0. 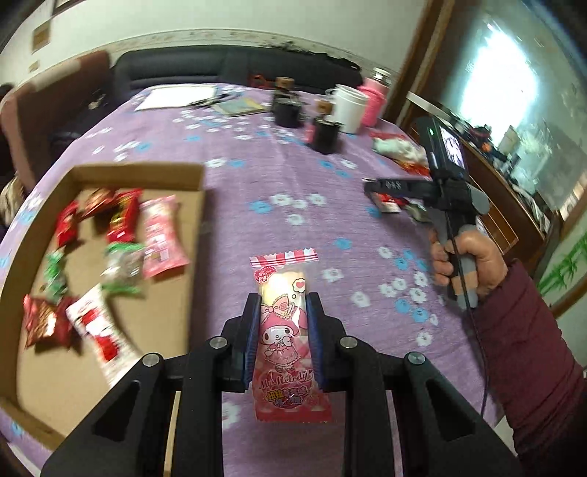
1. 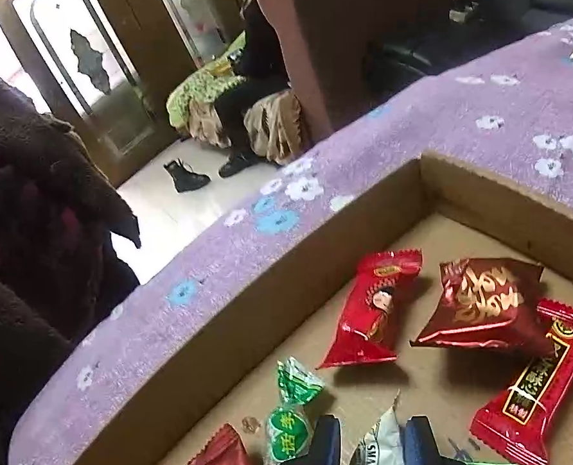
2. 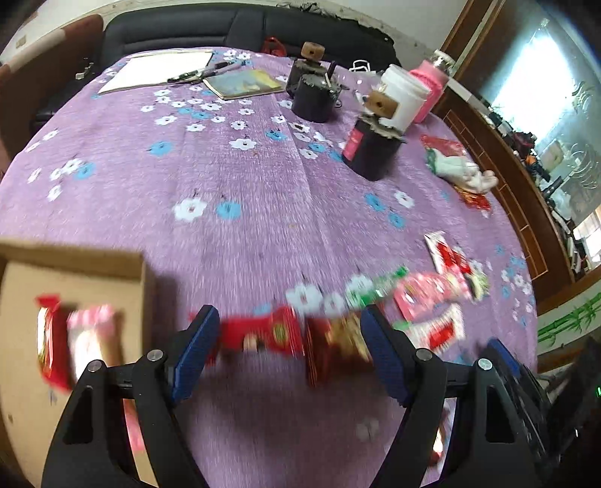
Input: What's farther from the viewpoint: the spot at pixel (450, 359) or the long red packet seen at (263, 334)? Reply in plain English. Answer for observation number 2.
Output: Of the spot at pixel (450, 359) and the long red packet seen at (263, 334), the one farther from the camera is the spot at pixel (450, 359).
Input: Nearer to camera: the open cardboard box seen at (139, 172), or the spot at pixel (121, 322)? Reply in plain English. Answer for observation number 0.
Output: Weighing the open cardboard box seen at (139, 172) against the spot at pixel (121, 322) for camera distance, the nearer is the spot at pixel (121, 322).
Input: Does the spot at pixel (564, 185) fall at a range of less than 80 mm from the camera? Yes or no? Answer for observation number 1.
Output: no
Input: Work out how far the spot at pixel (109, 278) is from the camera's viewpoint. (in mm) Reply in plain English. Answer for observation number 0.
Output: The z-distance from the camera to the spot at pixel (109, 278) is 144 mm.
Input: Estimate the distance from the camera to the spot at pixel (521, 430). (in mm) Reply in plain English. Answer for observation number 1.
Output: In camera coordinates, the spot at pixel (521, 430) has a depth of 104 mm.
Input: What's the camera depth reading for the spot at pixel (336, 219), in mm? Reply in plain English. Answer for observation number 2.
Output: The spot at pixel (336, 219) sits 203 mm from the camera.
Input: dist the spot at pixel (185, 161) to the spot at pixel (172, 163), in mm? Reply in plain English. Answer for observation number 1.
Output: The spot at pixel (185, 161) and the spot at pixel (172, 163) are 343 mm apart.
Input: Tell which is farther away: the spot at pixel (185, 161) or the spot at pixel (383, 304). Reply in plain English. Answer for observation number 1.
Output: Ranking the spot at pixel (185, 161) and the spot at pixel (383, 304) by depth, the farther comes out as the spot at pixel (185, 161).
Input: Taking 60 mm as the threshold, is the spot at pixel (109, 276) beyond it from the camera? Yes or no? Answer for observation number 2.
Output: yes
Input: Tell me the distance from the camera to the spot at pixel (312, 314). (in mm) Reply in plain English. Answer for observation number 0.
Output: The spot at pixel (312, 314) lies at roughly 99 mm from the camera.
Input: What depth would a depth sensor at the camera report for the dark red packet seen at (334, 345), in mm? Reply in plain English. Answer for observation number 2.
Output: The estimated depth of the dark red packet seen at (334, 345) from the camera is 132 mm.
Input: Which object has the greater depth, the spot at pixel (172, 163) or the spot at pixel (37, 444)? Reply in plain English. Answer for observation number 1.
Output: As for the spot at pixel (172, 163) and the spot at pixel (37, 444), the farther away is the spot at pixel (172, 163).
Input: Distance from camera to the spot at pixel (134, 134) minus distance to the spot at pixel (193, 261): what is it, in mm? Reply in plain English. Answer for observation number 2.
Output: The range offset of the spot at pixel (134, 134) beyond the spot at pixel (193, 261) is 40 mm.
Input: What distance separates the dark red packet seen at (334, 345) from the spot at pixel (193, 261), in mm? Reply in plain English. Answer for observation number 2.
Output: Going straight from the dark red packet seen at (334, 345) to the spot at pixel (193, 261) covers 110 mm.
